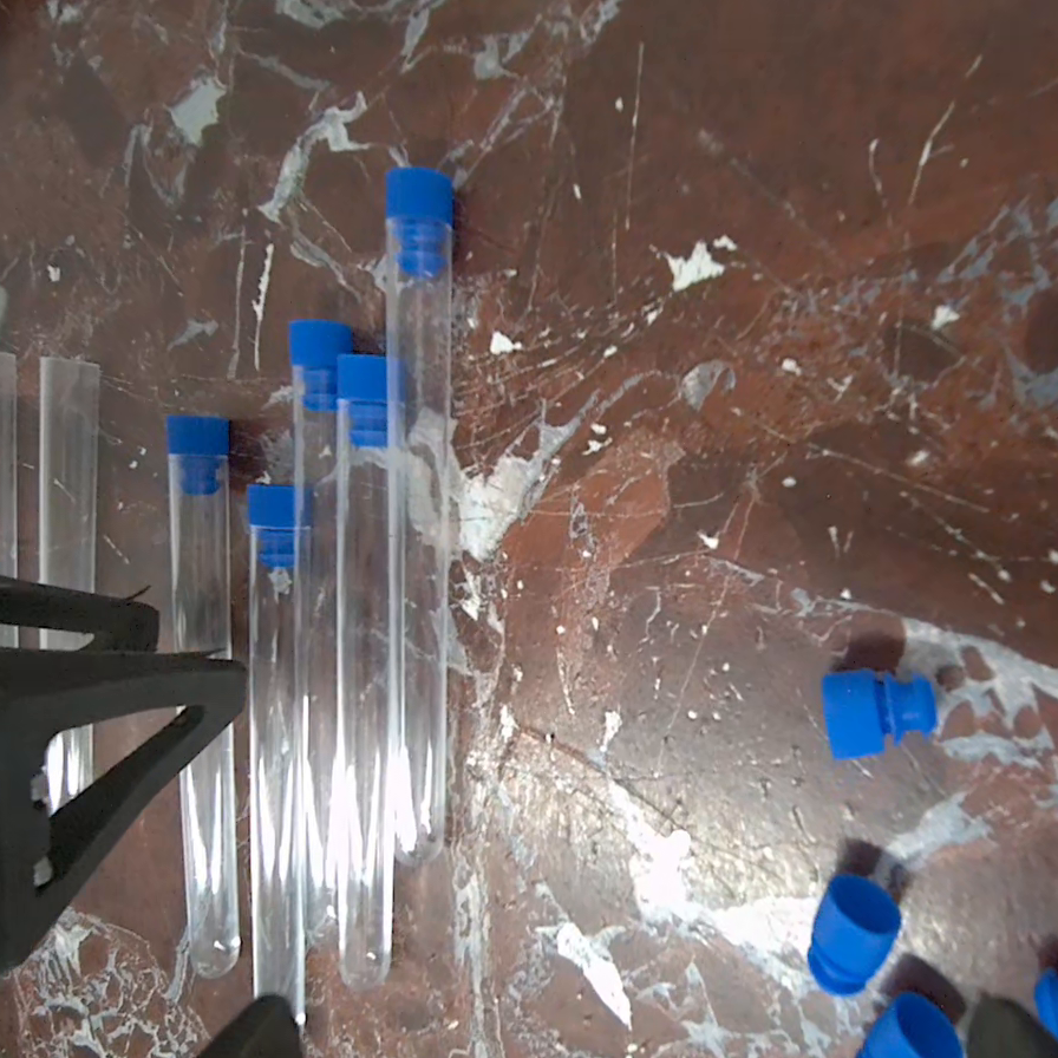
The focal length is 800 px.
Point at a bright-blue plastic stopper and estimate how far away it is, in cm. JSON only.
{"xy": [877, 706], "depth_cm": 15.3}
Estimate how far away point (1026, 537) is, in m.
0.150
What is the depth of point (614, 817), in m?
0.193
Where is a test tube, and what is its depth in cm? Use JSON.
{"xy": [420, 200], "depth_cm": 18.2}
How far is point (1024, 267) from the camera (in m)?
0.145
